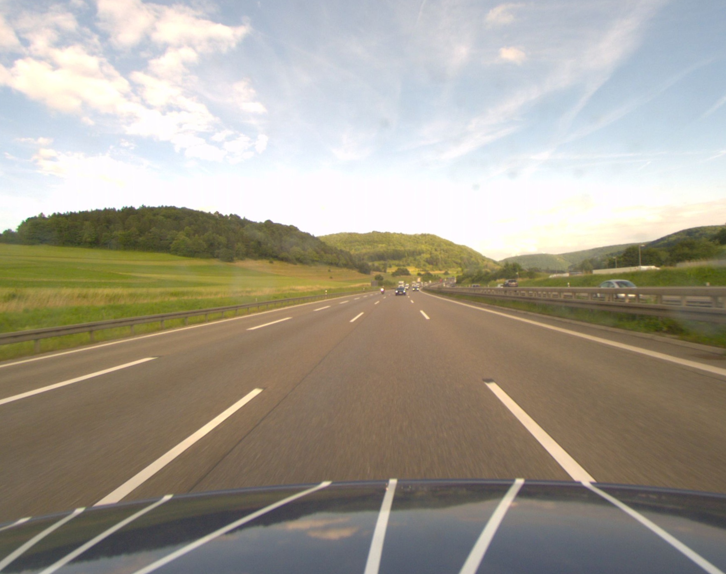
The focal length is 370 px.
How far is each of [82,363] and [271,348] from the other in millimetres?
4721

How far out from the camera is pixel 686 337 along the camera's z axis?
851 centimetres

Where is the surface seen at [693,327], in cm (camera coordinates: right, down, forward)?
(736, 91, 771)

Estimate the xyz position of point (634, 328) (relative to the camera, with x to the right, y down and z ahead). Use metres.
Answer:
(7.65, 1.17, 9.90)

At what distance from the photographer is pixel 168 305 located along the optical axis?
97.8 feet

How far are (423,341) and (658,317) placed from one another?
615 cm

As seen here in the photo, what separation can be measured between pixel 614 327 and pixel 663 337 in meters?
1.60

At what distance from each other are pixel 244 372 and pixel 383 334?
589 centimetres

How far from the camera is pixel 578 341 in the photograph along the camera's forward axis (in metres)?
9.75

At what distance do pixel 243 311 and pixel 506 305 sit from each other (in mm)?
19083

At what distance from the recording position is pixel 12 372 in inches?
385

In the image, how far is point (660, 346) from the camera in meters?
8.20

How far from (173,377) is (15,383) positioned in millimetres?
3399

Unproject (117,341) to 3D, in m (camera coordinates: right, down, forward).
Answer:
(-9.30, 2.08, 15.17)

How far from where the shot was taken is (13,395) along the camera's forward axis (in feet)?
23.9

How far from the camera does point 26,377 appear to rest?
29.5ft

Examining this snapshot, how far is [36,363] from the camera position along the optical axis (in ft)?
36.0

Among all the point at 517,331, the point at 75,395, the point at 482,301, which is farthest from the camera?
the point at 482,301

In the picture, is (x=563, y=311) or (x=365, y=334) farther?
(x=563, y=311)

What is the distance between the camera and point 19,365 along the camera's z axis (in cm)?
1087

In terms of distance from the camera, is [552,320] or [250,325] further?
[250,325]

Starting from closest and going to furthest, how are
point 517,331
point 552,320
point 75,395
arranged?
1. point 75,395
2. point 517,331
3. point 552,320
